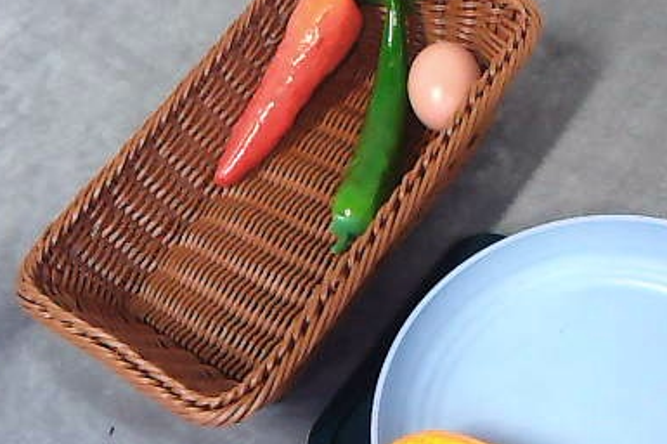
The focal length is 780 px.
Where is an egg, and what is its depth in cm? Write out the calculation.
Location: (444, 71)
Opposite edges: (419, 117), (458, 45)
Span in pixels = sqrt((458 - 419)**2 + (117 - 45)**2) = 82 px
Real span ~ 4.8 cm
Distance from the camera = focal length * real span / span in pixels = 780 * 4.8 / 82 = 45.7 cm
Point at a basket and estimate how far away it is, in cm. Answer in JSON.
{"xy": [201, 288], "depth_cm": 46.5}
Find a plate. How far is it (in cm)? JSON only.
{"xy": [633, 351], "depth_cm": 37.0}
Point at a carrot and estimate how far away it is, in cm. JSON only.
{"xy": [324, 21], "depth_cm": 47.2}
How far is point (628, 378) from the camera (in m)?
0.365
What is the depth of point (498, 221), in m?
0.441
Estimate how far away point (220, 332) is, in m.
0.447
